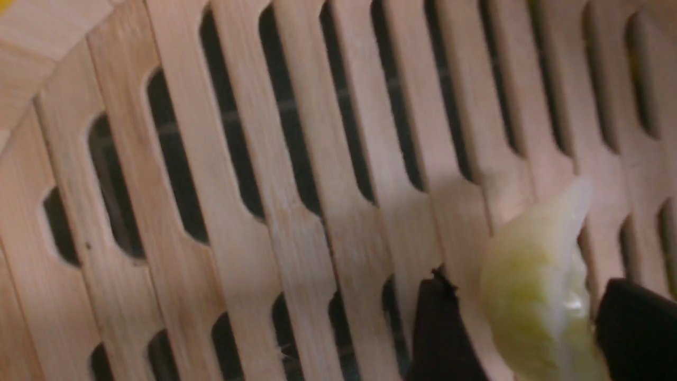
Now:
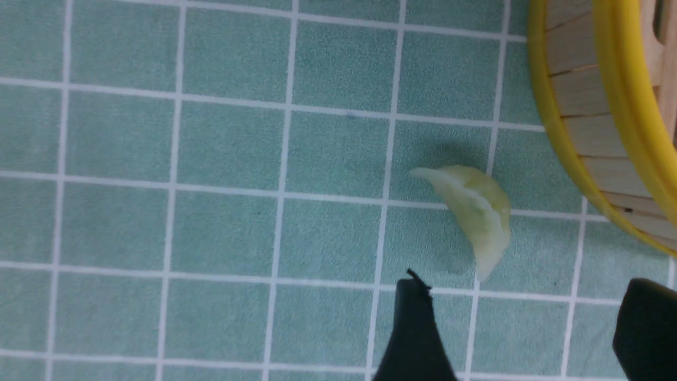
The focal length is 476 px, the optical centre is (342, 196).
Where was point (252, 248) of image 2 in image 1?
out of view
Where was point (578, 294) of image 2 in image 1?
out of view
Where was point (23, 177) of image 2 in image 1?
out of view
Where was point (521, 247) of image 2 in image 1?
out of view
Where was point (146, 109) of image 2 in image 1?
out of view
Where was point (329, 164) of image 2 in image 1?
out of view
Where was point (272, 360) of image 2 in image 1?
out of view
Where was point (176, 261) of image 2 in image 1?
out of view
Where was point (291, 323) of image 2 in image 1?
out of view
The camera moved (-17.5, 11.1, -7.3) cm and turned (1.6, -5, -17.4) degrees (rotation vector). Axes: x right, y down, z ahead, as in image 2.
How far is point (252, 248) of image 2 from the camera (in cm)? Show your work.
In image 1: out of view, so can't triangulate
Estimated depth ≈ 21.3 cm
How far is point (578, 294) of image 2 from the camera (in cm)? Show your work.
In image 1: out of view, so can't triangulate
Estimated depth ≈ 23.8 cm
